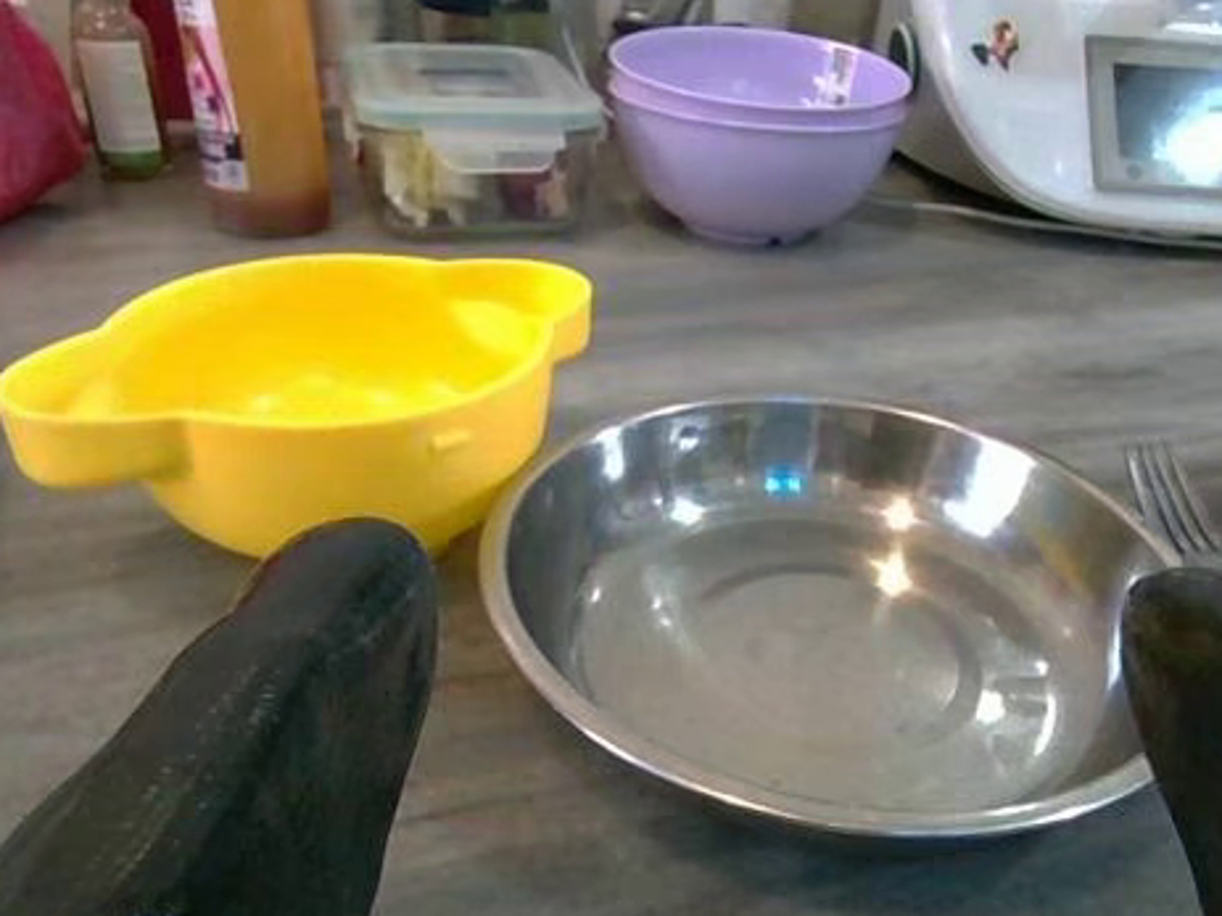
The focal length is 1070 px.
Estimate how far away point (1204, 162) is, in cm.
53.8
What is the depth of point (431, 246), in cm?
47.7
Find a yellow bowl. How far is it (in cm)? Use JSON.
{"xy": [283, 397], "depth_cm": 29.2}
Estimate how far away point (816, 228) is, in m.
0.517
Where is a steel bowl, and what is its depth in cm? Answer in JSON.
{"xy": [835, 616], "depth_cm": 26.7}
